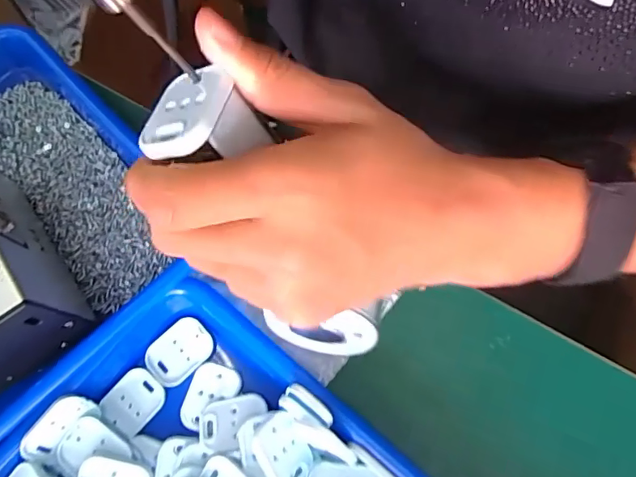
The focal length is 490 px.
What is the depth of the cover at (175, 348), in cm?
30.4
